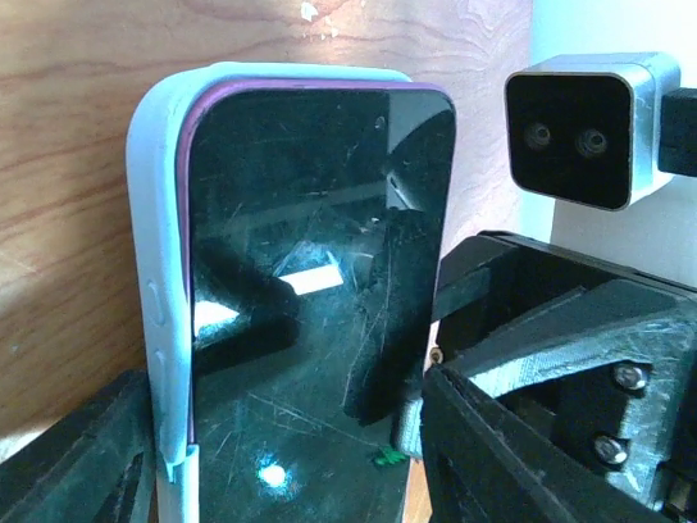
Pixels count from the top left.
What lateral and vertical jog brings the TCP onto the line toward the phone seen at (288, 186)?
0.000 meters left and 0.041 meters up, roughly.

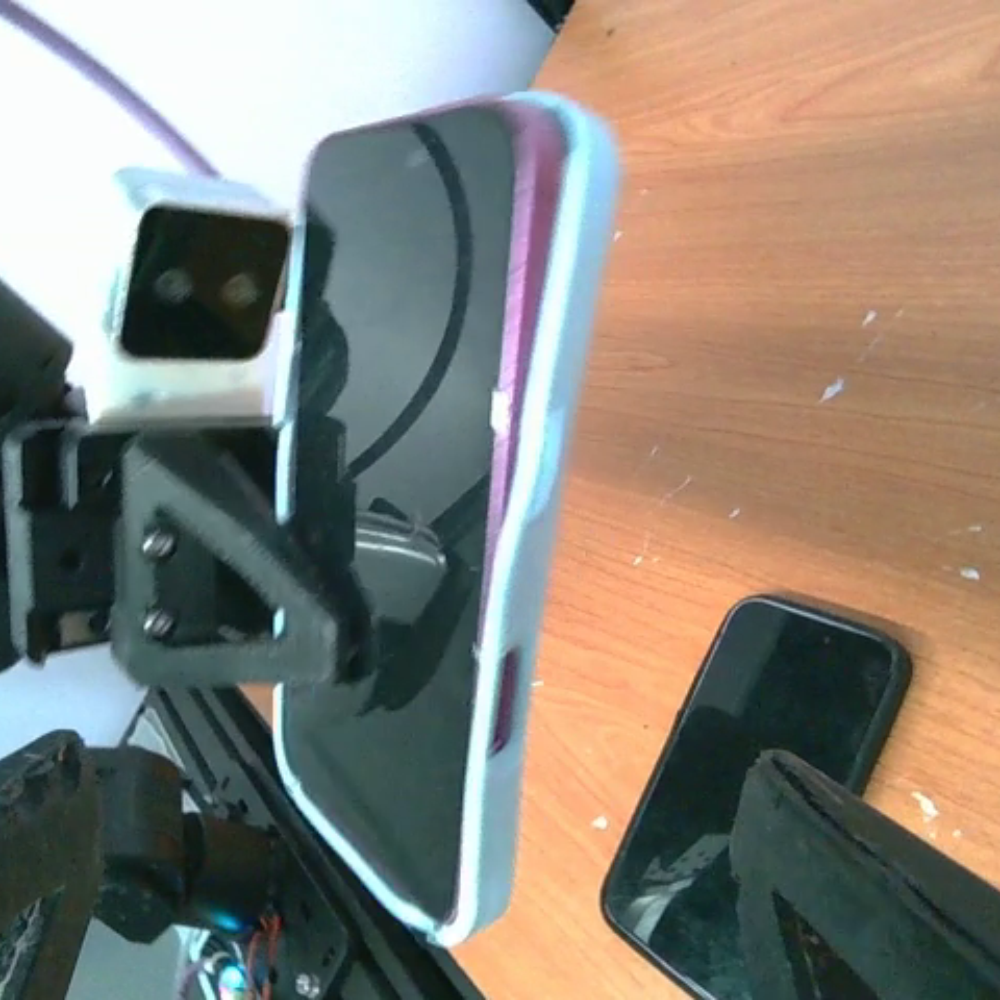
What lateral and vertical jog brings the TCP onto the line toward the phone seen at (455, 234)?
0.005 meters right and 0.050 meters up, roughly.

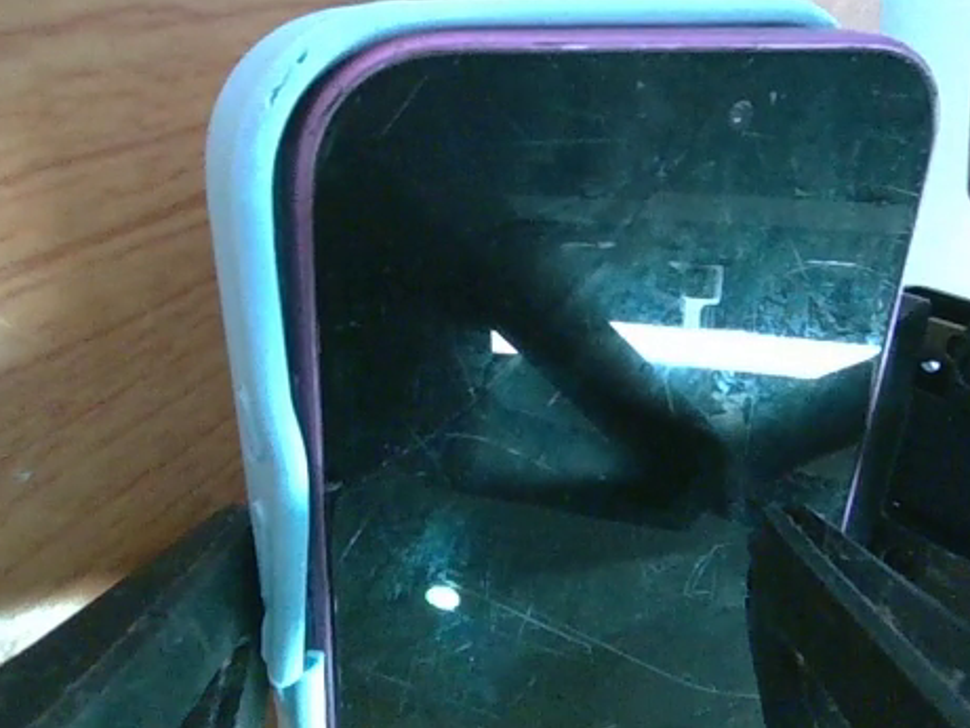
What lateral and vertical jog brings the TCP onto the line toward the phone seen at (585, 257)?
0.007 meters right and 0.037 meters up, roughly.

